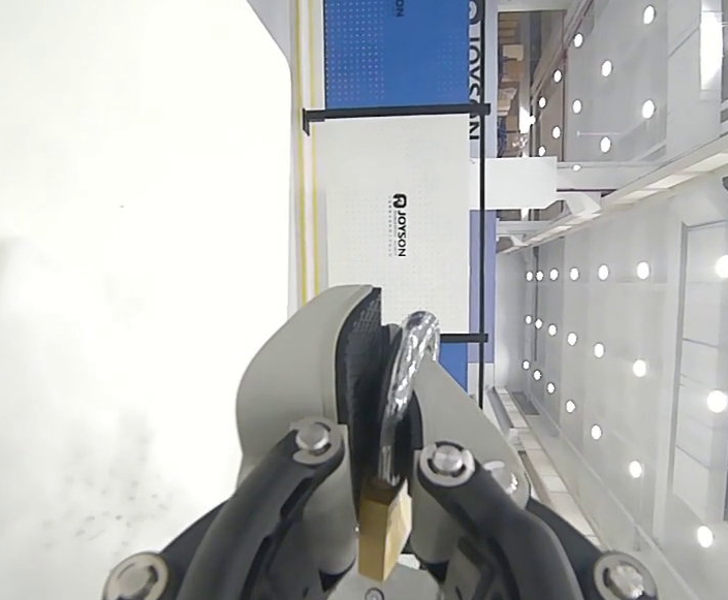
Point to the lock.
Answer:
(383, 531)

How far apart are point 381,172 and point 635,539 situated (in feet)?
17.79

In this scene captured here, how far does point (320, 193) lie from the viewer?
332.6 cm

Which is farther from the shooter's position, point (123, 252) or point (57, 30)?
point (123, 252)

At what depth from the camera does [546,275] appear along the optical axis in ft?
24.00

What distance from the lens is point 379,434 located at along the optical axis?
122 millimetres

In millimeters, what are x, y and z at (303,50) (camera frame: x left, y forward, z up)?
(380, 3214, 1564)

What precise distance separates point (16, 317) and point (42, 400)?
0.155 feet

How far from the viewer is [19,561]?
0.24 m

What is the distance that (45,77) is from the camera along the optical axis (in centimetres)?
26.5

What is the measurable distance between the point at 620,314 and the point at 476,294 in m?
3.70

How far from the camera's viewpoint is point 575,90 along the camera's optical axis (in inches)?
270.86

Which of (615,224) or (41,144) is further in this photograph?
(615,224)

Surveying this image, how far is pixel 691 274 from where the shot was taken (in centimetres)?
480.6

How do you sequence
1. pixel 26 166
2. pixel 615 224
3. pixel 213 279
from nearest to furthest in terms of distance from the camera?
1. pixel 26 166
2. pixel 213 279
3. pixel 615 224

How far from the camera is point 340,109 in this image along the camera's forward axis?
325.1 cm

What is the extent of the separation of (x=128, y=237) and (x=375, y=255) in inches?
115.80

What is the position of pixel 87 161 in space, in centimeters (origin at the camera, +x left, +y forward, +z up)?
(16.2, 29.8, 8.1)
